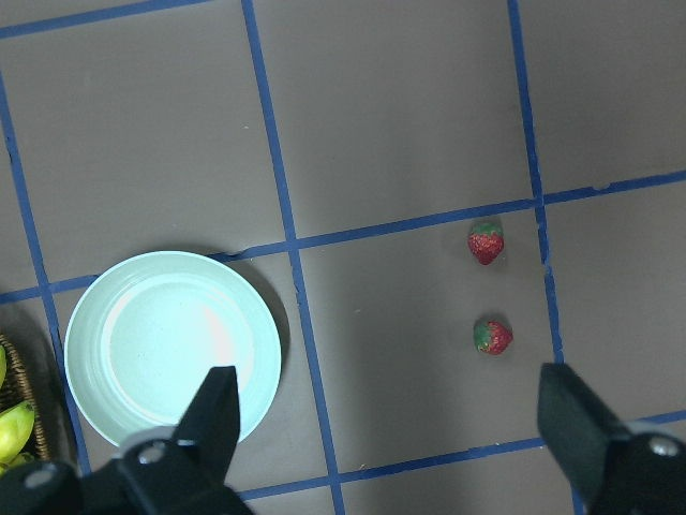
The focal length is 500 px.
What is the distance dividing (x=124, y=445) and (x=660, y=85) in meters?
0.59

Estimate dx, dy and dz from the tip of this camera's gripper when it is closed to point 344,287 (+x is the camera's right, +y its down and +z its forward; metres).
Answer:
(-0.018, -0.009, 0.307)

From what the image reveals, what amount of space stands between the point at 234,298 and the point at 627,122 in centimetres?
39.5

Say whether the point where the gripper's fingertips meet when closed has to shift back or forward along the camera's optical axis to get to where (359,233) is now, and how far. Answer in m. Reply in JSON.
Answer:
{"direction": "forward", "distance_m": 0.303}

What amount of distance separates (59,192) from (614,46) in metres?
0.52

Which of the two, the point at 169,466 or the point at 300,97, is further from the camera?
the point at 300,97

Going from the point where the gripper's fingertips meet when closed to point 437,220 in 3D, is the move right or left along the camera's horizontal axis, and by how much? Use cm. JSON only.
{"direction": "right", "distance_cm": 6.8}

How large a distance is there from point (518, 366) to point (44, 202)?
46.4cm

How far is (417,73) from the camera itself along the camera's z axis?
1.476 ft

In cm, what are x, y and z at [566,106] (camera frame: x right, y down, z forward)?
(19.6, -13.6, 45.7)

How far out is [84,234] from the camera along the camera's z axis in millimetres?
455

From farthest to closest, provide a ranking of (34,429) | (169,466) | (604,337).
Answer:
(604,337), (34,429), (169,466)

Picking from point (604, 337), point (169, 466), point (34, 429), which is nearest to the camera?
point (169, 466)

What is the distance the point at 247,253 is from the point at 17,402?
24.5 cm

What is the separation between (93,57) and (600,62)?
45.5 centimetres

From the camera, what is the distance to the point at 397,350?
1.553 ft

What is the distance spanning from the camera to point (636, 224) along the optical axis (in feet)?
1.54

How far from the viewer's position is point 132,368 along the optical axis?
0.46 meters

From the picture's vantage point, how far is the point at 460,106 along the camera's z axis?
454mm

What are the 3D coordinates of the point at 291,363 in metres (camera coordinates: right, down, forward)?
(-0.057, 0.101, 0.471)

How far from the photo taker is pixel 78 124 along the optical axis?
0.45 m

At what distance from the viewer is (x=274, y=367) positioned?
452mm

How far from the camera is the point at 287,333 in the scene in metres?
0.47

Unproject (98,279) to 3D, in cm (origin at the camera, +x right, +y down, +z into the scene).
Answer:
(-21.9, 2.1, 43.2)

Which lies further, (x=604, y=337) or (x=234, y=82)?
(x=604, y=337)

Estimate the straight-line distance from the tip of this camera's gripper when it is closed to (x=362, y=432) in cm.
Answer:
34.7
